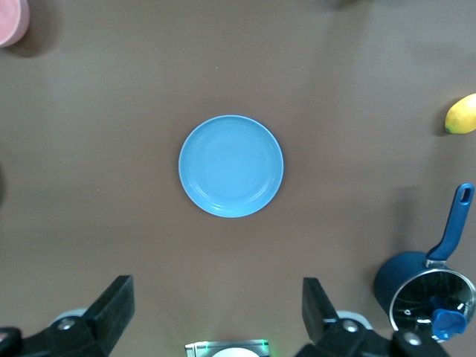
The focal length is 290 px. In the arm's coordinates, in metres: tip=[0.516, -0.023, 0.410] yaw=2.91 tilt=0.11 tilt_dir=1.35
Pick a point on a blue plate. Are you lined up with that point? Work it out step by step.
Blue plate: pixel (231, 166)
Where the gripper would land: (231, 163)
Error right in the picture ≈ -0.001 m
Error up in the picture ≈ -0.006 m
Picture right, in the arm's axes = (cos(yaw), sin(yaw)) = (cos(2.91), sin(2.91)) = (-0.973, 0.230)
Picture up, in the arm's axes = (-sin(yaw), cos(yaw)) = (-0.230, -0.973)
Move = error right × picture right + error up × picture up = -0.001 × (-0.973, 0.230) + (-0.006) × (-0.230, -0.973) = (0.002, 0.006) m
New position = tip + move = (0.516, -0.023) + (0.002, 0.006) = (0.518, -0.017) m
Length of the move = √(0.002² + 0.006²) = 0.006 m
Lined up (within 0.02 m)? 0.006 < 0.02, so yes
